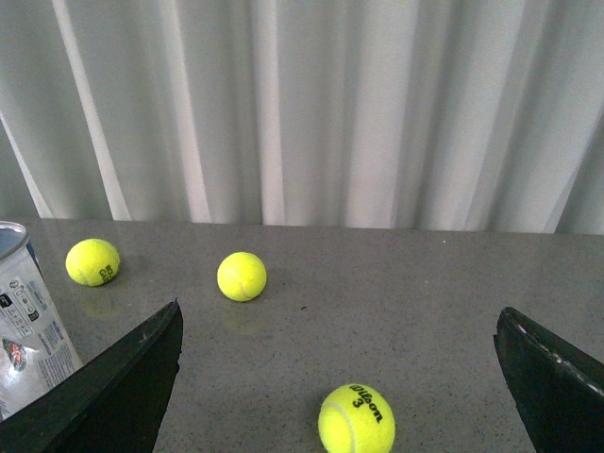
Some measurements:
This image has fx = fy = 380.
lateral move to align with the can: 8.3in left
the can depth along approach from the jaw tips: 4.8in
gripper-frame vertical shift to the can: 6.2in down
